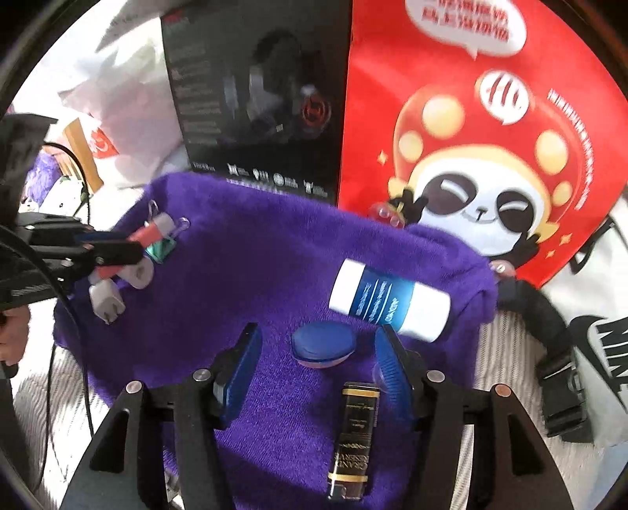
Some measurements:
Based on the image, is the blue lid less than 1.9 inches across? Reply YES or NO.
YES.
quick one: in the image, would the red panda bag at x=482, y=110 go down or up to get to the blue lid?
down
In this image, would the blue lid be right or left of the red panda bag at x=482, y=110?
left
